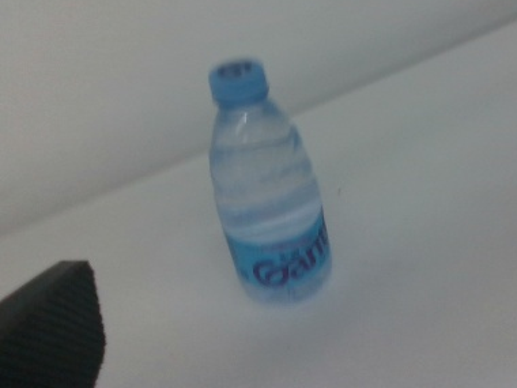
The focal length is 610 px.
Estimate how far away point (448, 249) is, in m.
0.42
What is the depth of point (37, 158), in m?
0.55
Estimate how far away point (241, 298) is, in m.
0.42
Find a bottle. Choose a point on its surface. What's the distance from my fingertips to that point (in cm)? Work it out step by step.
Where the fingertips would meet: pixel (341, 294), depth ≈ 11.9 cm
Bottle: pixel (265, 185), depth ≈ 34.8 cm
Forward = object depth - fingertip depth = 34.8 - 11.9 = 22.9 cm
Right of the fingertips ≈ -3.6 cm
Down from the fingertips ≈ -0.6 cm
Straight-line distance = sqrt(forward^2 + right^2 + down^2) = sqrt(22.9^2 + (-3.6)^2 + (-0.6)^2) = 23.2 cm
